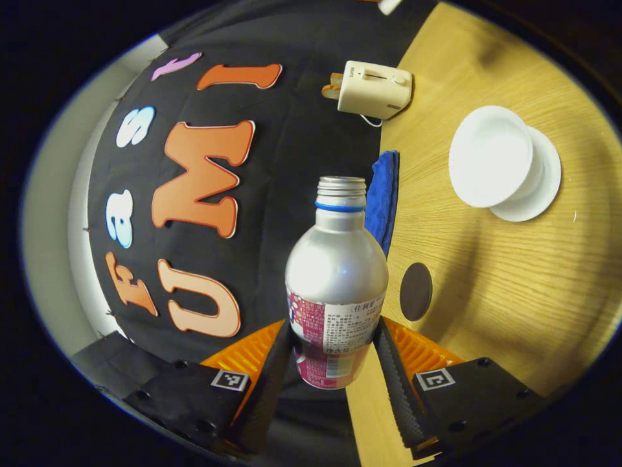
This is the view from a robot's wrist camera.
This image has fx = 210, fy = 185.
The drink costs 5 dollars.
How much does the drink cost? The drink costs 5 dollars.
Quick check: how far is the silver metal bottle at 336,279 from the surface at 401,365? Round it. About 0.06 meters, straight-line.
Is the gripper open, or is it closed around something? The gripper is closed around a bottle.
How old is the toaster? Can't tell from the photo.
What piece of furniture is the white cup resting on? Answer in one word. Table
